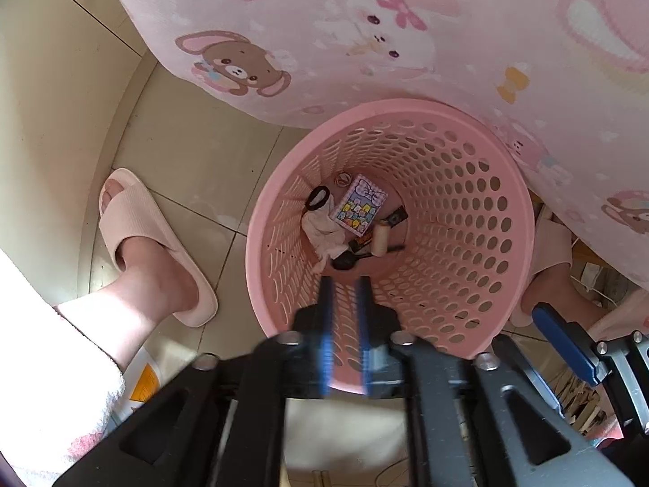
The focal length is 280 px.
Input: Would rotating the camera to the left push the pink slipper further from the centre of view?
Output: no
Input: If a tool sweeps the pink slipper leftward in the camera image, does the pink slipper get closer to the pastel sticker card at (360, 212)?
Output: no
